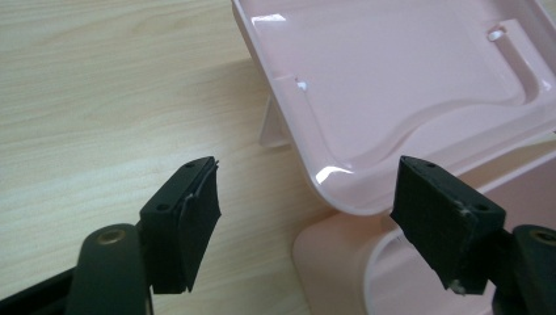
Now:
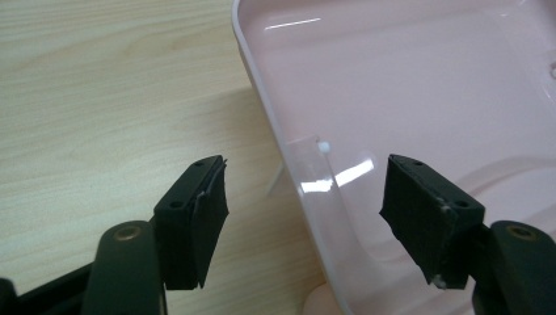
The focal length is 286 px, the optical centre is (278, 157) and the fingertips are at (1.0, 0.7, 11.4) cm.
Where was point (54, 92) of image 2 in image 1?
[74, 63]
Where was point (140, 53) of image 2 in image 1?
[147, 31]
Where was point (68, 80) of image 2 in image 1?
[86, 53]
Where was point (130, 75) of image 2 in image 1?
[139, 49]
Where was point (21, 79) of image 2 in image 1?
[46, 52]
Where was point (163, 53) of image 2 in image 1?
[167, 31]
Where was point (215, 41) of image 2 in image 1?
[212, 21]
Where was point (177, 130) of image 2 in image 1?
[181, 96]
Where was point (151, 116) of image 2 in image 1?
[158, 83]
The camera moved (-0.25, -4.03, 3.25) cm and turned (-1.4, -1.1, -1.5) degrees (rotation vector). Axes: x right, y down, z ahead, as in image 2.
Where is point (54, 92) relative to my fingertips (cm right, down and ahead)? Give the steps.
In image 1: (74, 63)
Lens distortion: small
Corrected for the turn = (74, 63) rotated by (1.4, 1.1, 1.5) degrees = (83, 51)
Disparity in y = 51 − 92 = -41 px
Pixels from centre = 51 − 157 = -106 px
Depth = (focal length × move down − pixels from centre × move ahead) ÷ disparity = (286 × (-4.03) − (-106) × 3.25) ÷ (-41) = (-1152.58 − (-344.5)) ÷ (-41) = -808.08 ÷ (-41) = 19.7 cm
Right of the camera ≈ -15.6 cm
Down from the camera ≈ -4.5 cm
Offset = (right, down, depth) − fingertips = (-15.6, -4.5, 19.7) − (1.0, 0.7, 11.4) = (-16.6, -5.2, 8.3) cm
Would the fingertips close on that exact spot? no
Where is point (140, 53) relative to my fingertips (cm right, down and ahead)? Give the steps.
In image 1: (147, 31)
Lens distortion: small
Corrected for the turn = (147, 31) rotated by (1.4, 1.1, 1.5) degrees = (156, 20)
Disparity in y = 20 − 53 = -33 px
Pixels from centre = 20 − 157 = -137 px
Depth = (focal length × move down − pixels from centre × move ahead) ÷ disparity = (286 × (-4.03) − (-137) × 3.25) ÷ (-33) = (-1152.58 − (-445.25)) ÷ (-33) = -707.33 ÷ (-33) = 21.4 cm
Right of the camera = (x − centre x) × depth ÷ focal length = (140 − 278) × 21.4 ÷ 286 = -10.3 cm
Down from the camera = (y − centre y) × depth ÷ focal length = (53 − 157) × 21.4 ÷ 286 = -7.8 cm
Offset = (right, down, depth) − fingertips = (-10.3, -7.8, 21.4) − (1.0, 0.7, 11.4) = (-11.3, -8.5, 10.0) cm
Would the fingertips close on that exact spot? no
